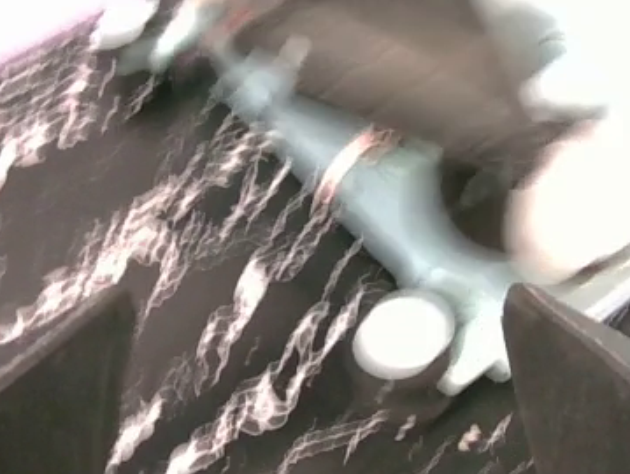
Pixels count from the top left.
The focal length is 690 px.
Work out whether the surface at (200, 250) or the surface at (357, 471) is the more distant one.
surface at (200, 250)

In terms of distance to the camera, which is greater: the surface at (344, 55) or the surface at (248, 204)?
surface at (248, 204)

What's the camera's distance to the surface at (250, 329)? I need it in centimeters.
42.6

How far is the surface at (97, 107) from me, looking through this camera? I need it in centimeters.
55.3

